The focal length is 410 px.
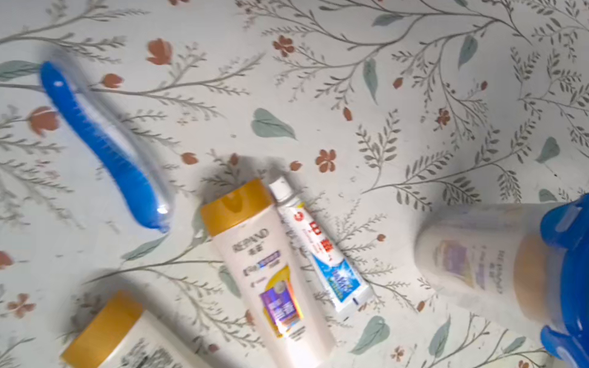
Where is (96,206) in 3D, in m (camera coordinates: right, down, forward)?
(-0.114, 0.012, 0.255)

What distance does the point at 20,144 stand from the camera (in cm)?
24.5

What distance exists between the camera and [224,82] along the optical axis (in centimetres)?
27.5

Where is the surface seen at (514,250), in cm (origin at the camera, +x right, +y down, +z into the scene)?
(12.2, 3.5, 21.3)

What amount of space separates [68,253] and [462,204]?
265mm

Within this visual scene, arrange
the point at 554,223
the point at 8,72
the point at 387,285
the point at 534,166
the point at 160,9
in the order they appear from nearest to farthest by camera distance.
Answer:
the point at 554,223
the point at 8,72
the point at 160,9
the point at 387,285
the point at 534,166

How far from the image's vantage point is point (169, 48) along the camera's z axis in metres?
0.266

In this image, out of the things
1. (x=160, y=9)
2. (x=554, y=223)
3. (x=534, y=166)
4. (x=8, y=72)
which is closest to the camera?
(x=554, y=223)

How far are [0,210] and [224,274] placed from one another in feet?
0.414

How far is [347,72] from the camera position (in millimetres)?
297

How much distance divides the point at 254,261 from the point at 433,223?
0.140m

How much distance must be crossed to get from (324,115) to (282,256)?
3.91 inches

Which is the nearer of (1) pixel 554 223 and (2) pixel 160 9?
(1) pixel 554 223

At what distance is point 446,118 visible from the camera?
1.045 feet

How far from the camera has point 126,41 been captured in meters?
0.260

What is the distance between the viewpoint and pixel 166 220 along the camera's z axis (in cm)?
25.4

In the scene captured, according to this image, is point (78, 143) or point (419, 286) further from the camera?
point (419, 286)

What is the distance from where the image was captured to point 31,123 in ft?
0.809

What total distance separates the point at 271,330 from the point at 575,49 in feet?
1.195

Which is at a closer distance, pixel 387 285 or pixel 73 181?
pixel 73 181

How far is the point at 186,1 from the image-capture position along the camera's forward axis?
0.269 m

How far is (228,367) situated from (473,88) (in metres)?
0.274

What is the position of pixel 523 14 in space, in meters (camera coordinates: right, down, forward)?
(0.208, -0.143, 0.342)
